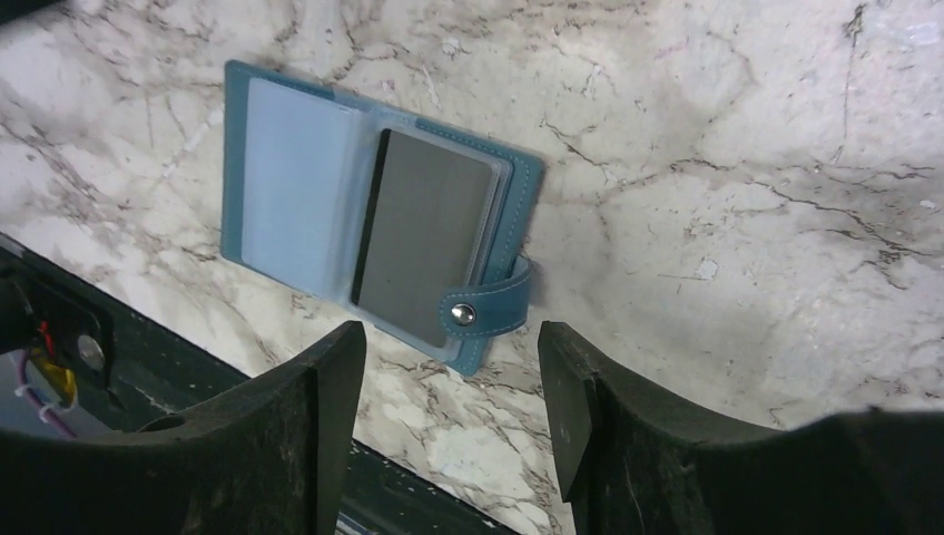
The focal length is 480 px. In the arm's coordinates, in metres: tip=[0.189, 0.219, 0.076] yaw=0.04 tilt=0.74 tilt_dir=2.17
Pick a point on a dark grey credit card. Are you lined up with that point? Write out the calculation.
Dark grey credit card: pixel (429, 246)
Spot straight below the gripper: (503, 292)
Error right in the image: about -0.040 m
Error up in the image: about 0.012 m
Image right, in the arm's axes = (cos(yaw), sin(yaw)) = (cos(0.04), sin(0.04)) = (0.999, 0.040)
Image up, in the arm's axes = (-sin(yaw), cos(yaw)) = (-0.040, 0.999)
Move = error right * image right + error up * image up = -0.040 * (0.999, 0.040) + 0.012 * (-0.040, 0.999) = (-0.040, 0.010) m
New position = tip + move = (0.189, 0.219) + (-0.040, 0.010) = (0.149, 0.229) m
Distance to move = sqrt((-0.040)^2 + 0.010^2) = 0.041 m
Lined up (within 0.02 m)? 0.041 >= 0.02, so no
